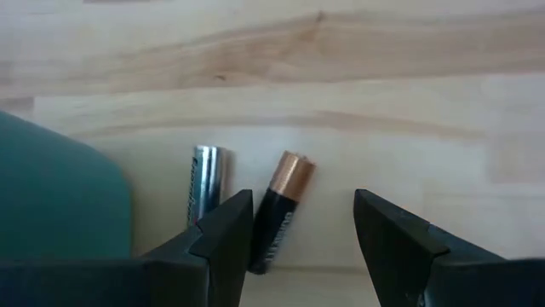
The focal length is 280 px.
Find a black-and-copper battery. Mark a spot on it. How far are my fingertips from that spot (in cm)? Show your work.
Where the fingertips would meet: at (303, 202), depth ≈ 10.9 cm
Black-and-copper battery: at (294, 171), depth ≈ 10.7 cm
Ahead = object depth - fingertip depth = 10.7 - 10.9 = -0.2 cm
Right of the fingertips ≈ -0.4 cm
Down from the fingertips ≈ -1.2 cm
Straight-line distance = √(ahead² + right² + down²) = √((-0.2)² + (-0.4)² + (-1.2)²) = 1.3 cm
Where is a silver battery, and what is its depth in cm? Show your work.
Location: (210, 156)
Edge pixels: (190, 185), (224, 189)
Span in the image = √((224 - 190)² + (189 - 185)²) = 34 px
Real span ≈ 1.4 cm
Distance from the camera = focal length · real span / span in the image = 280 · 1.4 / 34 = 11.5 cm
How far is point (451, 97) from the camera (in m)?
0.108
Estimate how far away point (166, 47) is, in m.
0.128
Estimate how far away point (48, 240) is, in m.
0.076
